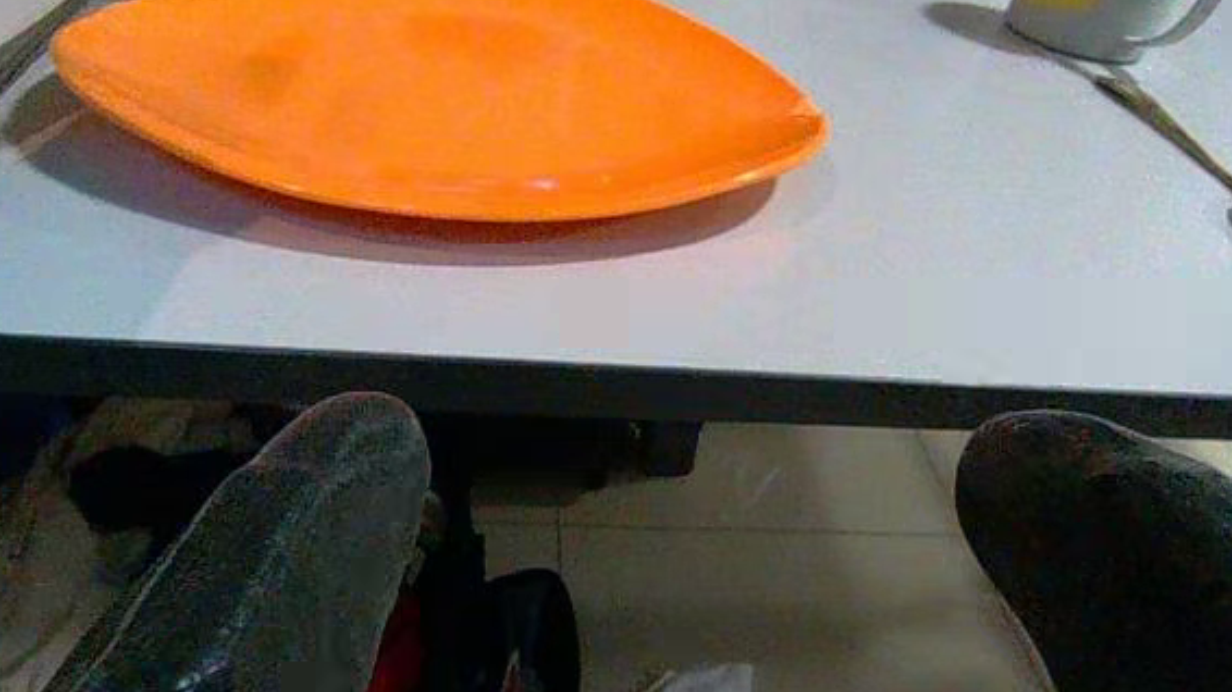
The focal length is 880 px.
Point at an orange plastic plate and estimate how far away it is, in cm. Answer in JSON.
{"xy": [427, 79], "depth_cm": 30.4}
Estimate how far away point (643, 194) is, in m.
0.239
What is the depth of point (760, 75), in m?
0.327
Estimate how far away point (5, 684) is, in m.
0.562
